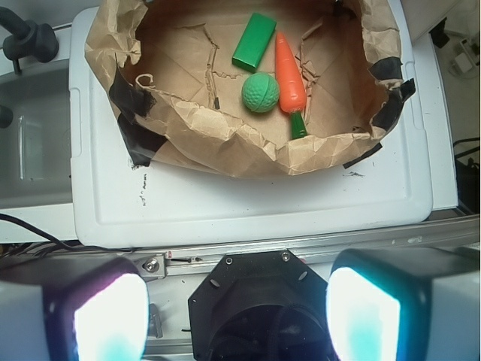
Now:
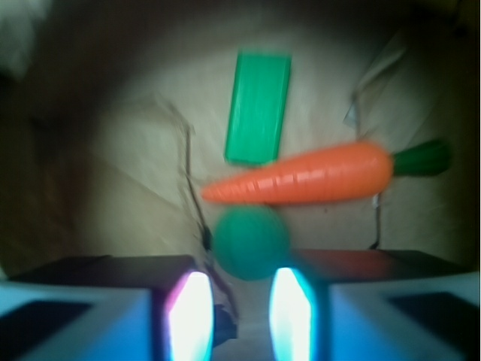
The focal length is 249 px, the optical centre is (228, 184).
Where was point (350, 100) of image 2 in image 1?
[298, 48]
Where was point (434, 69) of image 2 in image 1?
[340, 40]
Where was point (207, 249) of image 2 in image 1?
[216, 108]
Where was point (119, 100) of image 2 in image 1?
[181, 24]
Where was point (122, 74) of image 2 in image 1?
[186, 11]
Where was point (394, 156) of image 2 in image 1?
[316, 76]
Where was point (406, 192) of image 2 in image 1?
[320, 95]
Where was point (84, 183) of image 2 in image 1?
[149, 64]
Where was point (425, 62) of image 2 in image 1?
[336, 36]
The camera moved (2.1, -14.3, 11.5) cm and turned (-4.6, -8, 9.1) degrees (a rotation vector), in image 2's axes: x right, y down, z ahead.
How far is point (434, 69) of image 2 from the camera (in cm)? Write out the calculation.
Match in image 1: (340, 40)
Lens distortion: too large to triangulate
Depth by eye ≈ 12.3 cm
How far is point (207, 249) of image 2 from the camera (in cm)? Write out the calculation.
Match in image 1: (216, 108)
Lens distortion: small
Without the rotation = (216, 108) rotated by (4.6, 8, -9.1) degrees = (237, 86)
Parallax in y = 86 - 249 = -163 px
Pixels from centre = 86 - 184 = -98 px
Depth = (focal length * move down - pixels from centre * move ahead) / parallax = (249 * (-14.3) - (-98) * 11.5) / (-163) = (-3560.7 - (-1127)) / (-163) = -2433.7 / (-163) = 14.9 cm
